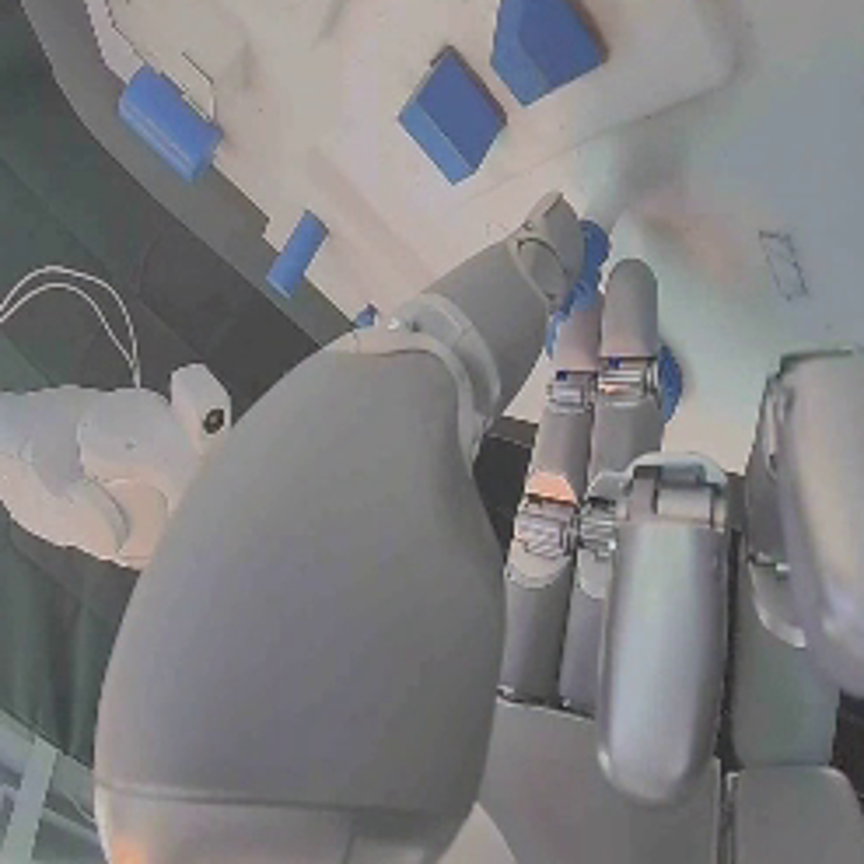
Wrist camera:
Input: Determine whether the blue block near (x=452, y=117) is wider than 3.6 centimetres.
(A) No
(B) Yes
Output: A
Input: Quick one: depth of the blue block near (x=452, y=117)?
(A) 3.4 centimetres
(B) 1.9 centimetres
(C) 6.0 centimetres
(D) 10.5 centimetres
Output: D
